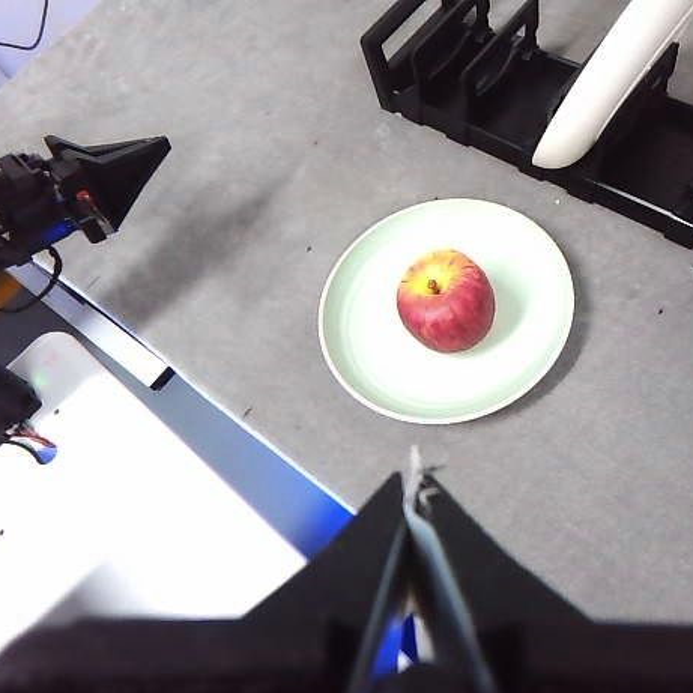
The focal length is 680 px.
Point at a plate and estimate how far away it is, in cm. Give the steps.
Pixel: (372, 316)
Opposite edges: (319, 311), (574, 311)
Span in pixels = 574 - 319 = 255 px
Real span ≈ 20.0 cm
Distance = focal length × real span / span in pixels = 680 × 20.0 / 255 = 53.3 cm
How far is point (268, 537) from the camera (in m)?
0.502
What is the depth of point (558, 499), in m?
0.467
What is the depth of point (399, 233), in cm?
57.6
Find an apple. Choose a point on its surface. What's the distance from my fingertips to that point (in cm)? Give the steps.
Where the fingertips would meet: pixel (412, 489), depth ≈ 13.4 cm
Apple: pixel (447, 301), depth ≈ 47.2 cm
Forward = object depth - fingertip depth = 47.2 - 13.4 = 33.8 cm
Right of the fingertips ≈ 2.4 cm
Down from the fingertips ≈ -6.6 cm
Straight-line distance = √(forward² + right² + down²) = √(33.8² + 2.4² + (-6.6)²) = 34.5 cm
